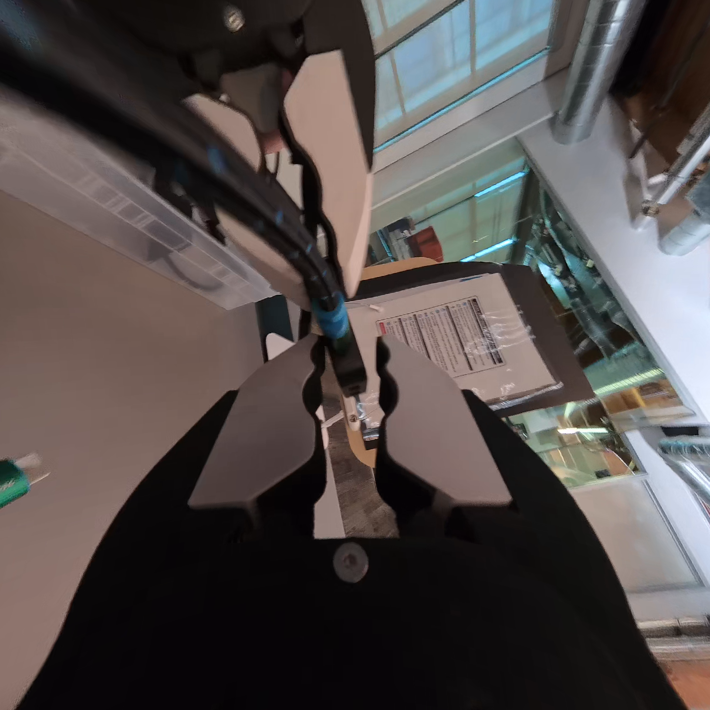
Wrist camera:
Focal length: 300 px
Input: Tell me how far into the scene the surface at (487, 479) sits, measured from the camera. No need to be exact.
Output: approx. 7 centimetres
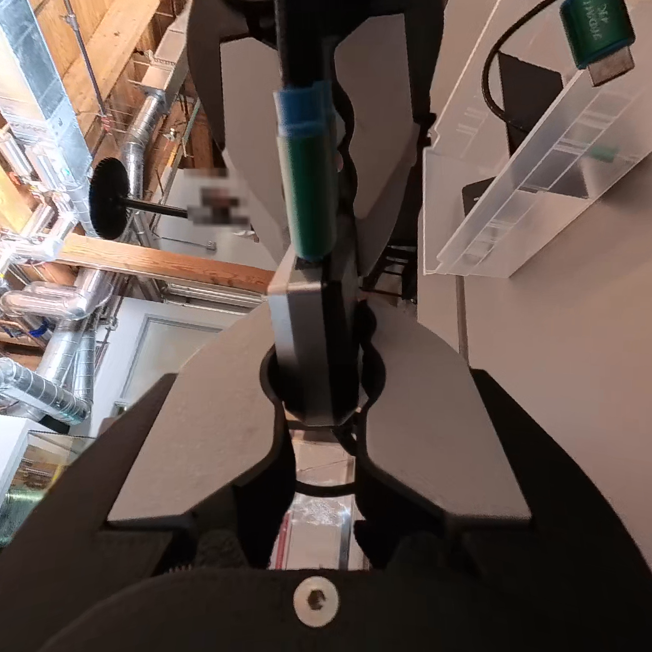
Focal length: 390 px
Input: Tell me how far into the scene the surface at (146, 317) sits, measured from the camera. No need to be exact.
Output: approx. 430 centimetres
